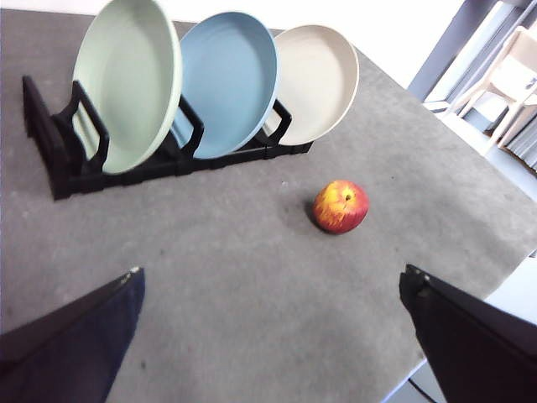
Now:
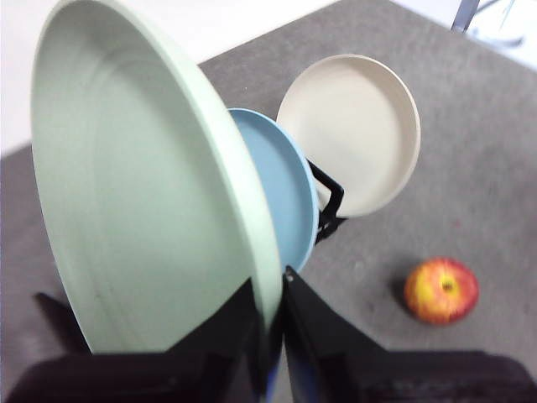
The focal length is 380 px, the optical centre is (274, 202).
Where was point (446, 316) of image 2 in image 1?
[342, 214]
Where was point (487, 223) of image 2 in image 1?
[384, 194]
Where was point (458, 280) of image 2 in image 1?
[356, 196]
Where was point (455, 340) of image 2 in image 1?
[341, 248]
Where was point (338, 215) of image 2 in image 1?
[280, 143]
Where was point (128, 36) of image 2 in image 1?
out of view
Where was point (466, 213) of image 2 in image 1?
[372, 183]
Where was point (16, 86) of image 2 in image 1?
out of view
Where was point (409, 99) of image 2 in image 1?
[356, 67]
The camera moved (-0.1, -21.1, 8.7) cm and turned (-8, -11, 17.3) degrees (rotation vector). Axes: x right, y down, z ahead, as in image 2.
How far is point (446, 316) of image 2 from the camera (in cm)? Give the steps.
Match in image 1: (342, 214)
Lens distortion: small
Without the rotation = (342, 214) rotated by (8, 11, -17.3) degrees = (413, 127)
Shift in y = 127 - 316 = -189 px
Pixels from centre = 127 - 202 = -75 px
Depth = (focal length * move down - pixels from centre * move ahead) / shift = (380 * (-21.1) - (-75) * 8.7) / (-189) = (-8018 - (-652.5)) / (-189) = -7365.5 / (-189) = 39.0 cm
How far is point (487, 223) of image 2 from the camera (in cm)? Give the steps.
Match in image 1: (384, 194)
Lens distortion: small
Without the rotation = (384, 194) rotated by (8, 11, -17.3) degrees = (454, 91)
Shift in y = 91 - 223 = -132 px
Pixels from centre = 91 - 202 = -111 px
Depth = (focal length * move down - pixels from centre * move ahead) / shift = (380 * (-21.1) - (-111) * 8.7) / (-132) = (-8018 - (-965.7)) / (-132) = -7052.3 / (-132) = 53.4 cm
